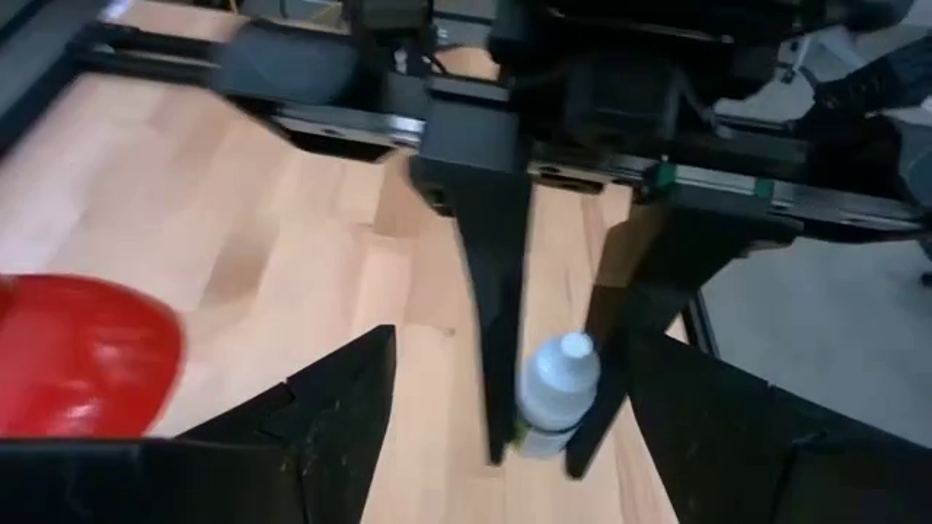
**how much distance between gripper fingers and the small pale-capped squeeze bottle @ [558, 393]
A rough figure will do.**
2 centimeters.

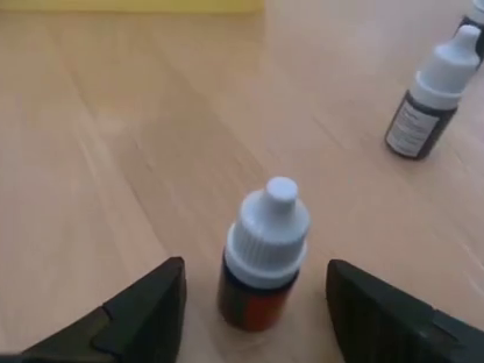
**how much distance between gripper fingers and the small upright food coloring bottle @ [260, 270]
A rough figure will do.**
3 centimeters.

